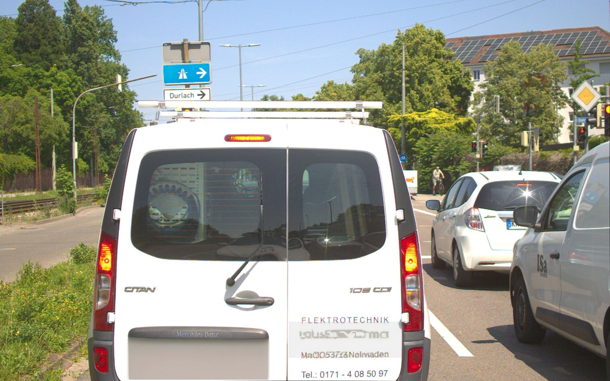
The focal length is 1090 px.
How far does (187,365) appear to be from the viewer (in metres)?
5.26

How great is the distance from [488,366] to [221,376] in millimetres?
3851

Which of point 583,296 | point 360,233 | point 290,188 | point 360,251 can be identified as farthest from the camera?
point 583,296

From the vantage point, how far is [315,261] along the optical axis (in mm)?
5271

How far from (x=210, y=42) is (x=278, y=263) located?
24632 mm

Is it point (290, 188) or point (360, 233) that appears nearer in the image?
point (290, 188)

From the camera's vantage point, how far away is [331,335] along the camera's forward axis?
17.2ft

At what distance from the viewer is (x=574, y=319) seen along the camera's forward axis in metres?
8.00

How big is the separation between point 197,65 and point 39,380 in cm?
2024

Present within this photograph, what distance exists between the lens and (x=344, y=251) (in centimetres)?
556

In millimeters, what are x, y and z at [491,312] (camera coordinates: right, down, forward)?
(2042, 1356, 11813)

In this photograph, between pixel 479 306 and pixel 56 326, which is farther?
pixel 479 306

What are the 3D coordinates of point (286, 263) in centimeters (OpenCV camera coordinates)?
(-8, 37, 525)

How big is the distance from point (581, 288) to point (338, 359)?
322 centimetres

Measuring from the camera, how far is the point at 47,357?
25.3 feet

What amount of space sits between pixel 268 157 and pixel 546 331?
481 cm

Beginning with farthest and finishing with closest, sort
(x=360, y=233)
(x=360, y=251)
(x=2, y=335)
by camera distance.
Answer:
(x=2, y=335) > (x=360, y=233) > (x=360, y=251)

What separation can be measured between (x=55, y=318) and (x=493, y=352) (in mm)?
3668

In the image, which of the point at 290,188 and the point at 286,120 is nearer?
the point at 290,188

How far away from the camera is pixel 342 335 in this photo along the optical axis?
5.28m

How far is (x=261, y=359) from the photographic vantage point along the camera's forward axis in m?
5.26

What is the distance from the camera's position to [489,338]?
1007 cm

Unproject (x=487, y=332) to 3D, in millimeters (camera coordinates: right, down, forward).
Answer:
(1761, 1378, 10367)
